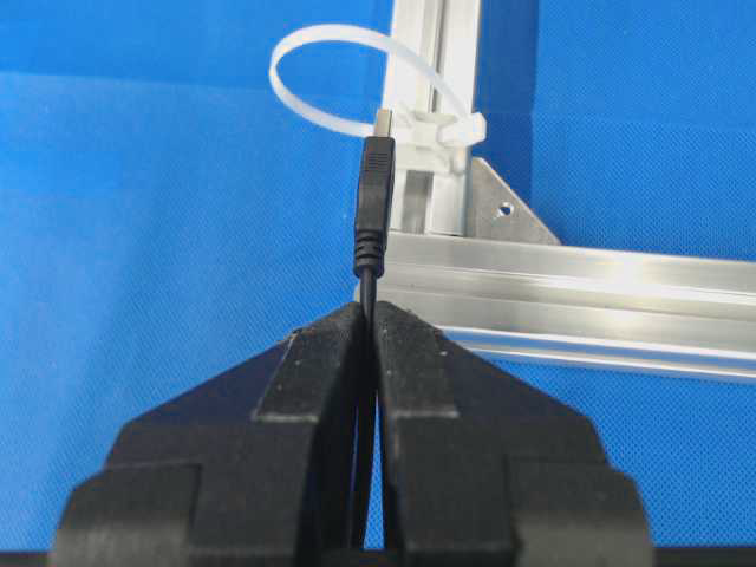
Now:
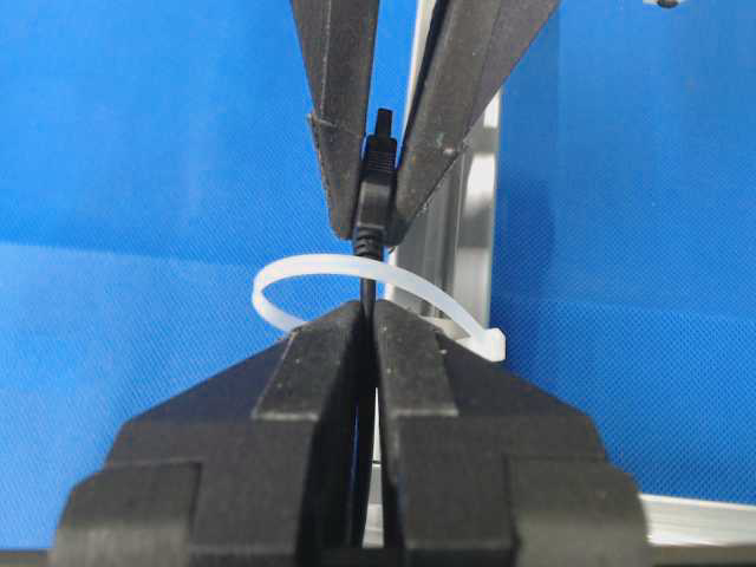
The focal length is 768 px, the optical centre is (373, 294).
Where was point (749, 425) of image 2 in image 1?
[707, 214]
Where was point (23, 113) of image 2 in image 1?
out of view
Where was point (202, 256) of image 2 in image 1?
[226, 83]
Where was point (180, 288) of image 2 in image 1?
[207, 110]
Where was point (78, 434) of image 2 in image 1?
[124, 230]
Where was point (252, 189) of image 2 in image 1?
[268, 25]
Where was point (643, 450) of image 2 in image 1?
[613, 236]
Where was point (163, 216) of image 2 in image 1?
[190, 50]
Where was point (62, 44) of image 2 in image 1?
out of view
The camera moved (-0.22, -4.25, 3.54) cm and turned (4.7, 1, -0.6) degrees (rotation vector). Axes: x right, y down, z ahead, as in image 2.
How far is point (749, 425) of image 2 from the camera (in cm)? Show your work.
Match in image 1: (707, 214)
Lens distortion: small
Without the rotation = (707, 214) rotated by (-4.7, -1, 0.6) degrees = (690, 281)
Disparity in y = 281 - 425 = -144 px
Pixels from centre = 281 - 294 = -13 px
Depth = (focal length * move down - pixels from centre * move ahead) / disparity = (768 * (-4.25) - (-13) * 3.54) / (-144) = (-3264 - (-46.02)) / (-144) = -3217.98 / (-144) = 22.3 cm
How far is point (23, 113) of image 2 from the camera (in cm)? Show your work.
Match in image 1: out of view, so can't triangulate
Depth by eye ≈ 27.8 cm
